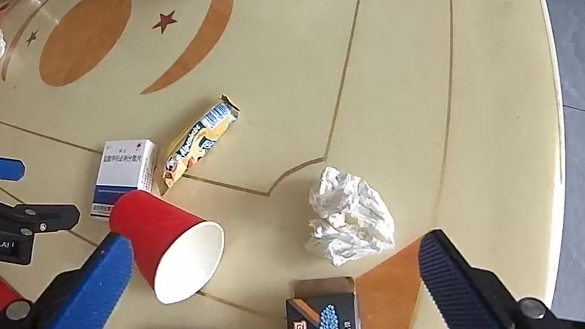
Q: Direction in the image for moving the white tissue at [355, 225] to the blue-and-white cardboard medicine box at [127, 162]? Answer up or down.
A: Up
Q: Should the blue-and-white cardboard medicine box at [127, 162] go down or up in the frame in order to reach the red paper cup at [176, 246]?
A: Down
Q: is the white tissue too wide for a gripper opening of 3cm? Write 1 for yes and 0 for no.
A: 1
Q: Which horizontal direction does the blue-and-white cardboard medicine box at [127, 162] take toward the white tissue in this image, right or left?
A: Right
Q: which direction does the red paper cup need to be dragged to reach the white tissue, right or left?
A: Right
